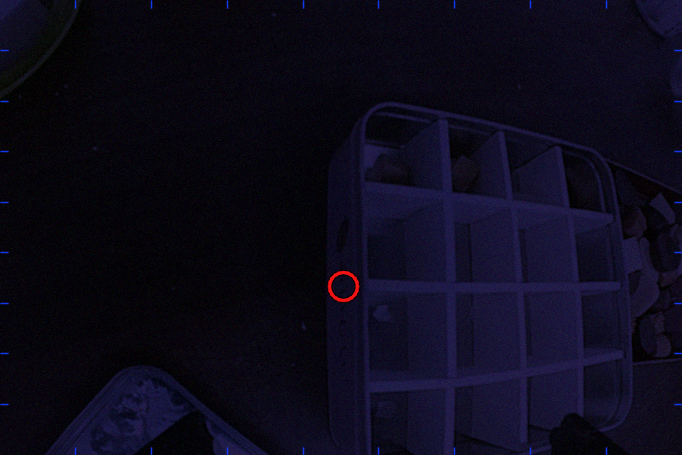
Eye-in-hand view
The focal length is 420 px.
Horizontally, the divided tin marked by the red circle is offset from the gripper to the left.
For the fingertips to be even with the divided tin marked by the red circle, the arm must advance 10.5 centimeters.
